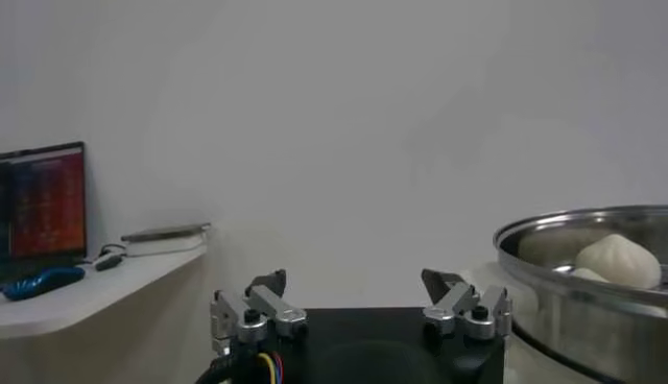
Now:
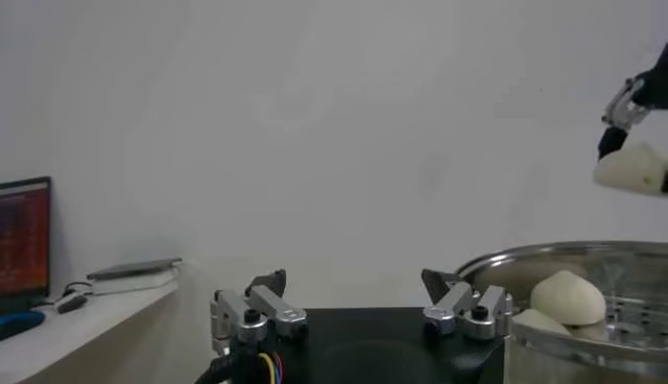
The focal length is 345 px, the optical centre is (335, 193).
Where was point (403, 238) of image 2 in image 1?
[434, 204]
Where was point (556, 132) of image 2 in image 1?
[607, 91]
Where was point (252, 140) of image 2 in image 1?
[279, 103]
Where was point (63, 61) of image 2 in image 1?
[90, 23]
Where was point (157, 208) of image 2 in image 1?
[185, 172]
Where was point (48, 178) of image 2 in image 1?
[81, 144]
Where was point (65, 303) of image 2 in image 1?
[101, 262]
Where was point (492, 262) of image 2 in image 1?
[536, 225]
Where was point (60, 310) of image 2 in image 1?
[97, 268]
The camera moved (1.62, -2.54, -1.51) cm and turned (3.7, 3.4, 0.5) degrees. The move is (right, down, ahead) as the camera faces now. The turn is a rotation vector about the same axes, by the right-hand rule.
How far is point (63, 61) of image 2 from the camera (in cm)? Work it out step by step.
Match in image 1: (90, 23)
Lens distortion: small
Without the rotation = (90, 23) rotated by (-3.7, -3.4, -0.5) degrees = (64, 45)
Shift in y = 45 - 61 = -16 px
Pixels from centre = 45 - 193 = -148 px
Depth = (focal length * move down - pixels from centre * move ahead) / shift = (345 * (-2.54) - (-148) * (-1.51)) / (-16) = (-876.3 - 223.48) / (-16) = -1099.78 / (-16) = 68.7 cm
